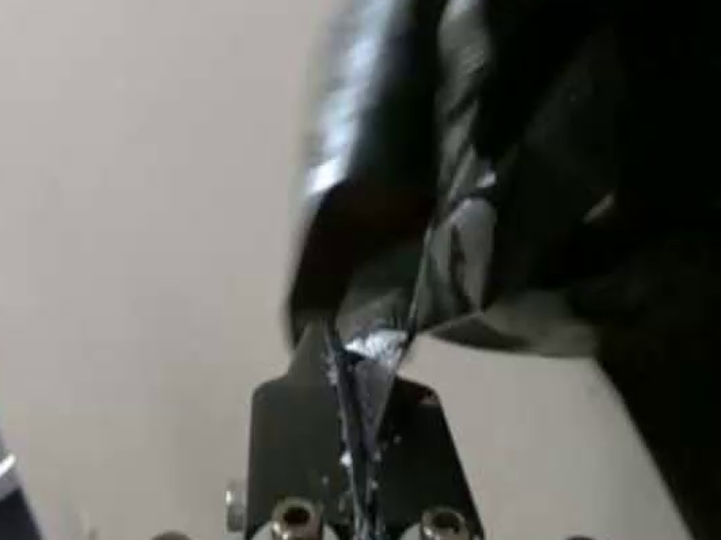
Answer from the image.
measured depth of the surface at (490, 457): 47 cm
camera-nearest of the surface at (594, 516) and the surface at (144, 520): the surface at (594, 516)
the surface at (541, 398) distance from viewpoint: 42 cm
